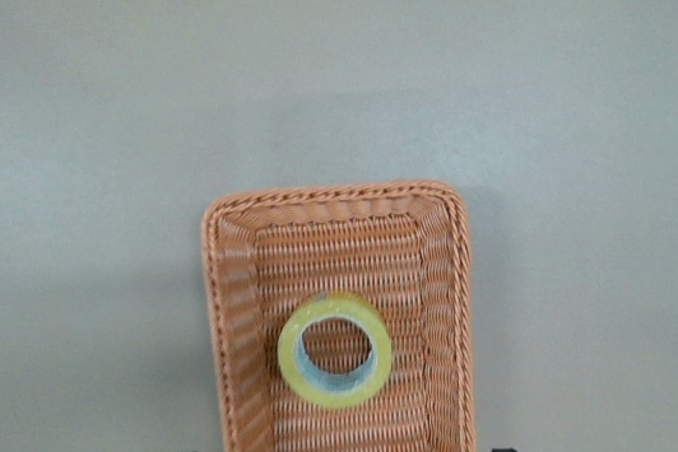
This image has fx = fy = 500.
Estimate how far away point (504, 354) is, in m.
0.534
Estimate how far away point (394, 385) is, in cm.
53.3
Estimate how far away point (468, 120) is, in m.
0.497
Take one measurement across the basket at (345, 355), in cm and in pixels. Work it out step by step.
Real size ≈ 24.3 cm
Opposite edges: (216, 365), (470, 347)
Size in the image = sqrt((470 - 216)^2 + (365 - 347)^2) = 255 px
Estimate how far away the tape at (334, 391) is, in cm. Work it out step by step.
Real size ≈ 11.4 cm
Opposite edges: (316, 297), (352, 405)
Size in the image = sqrt((352 - 316)^2 + (405 - 297)^2) = 114 px
Depth = focal length * real size / size in the image = 500 * 11.4 / 114 = 50.0 cm
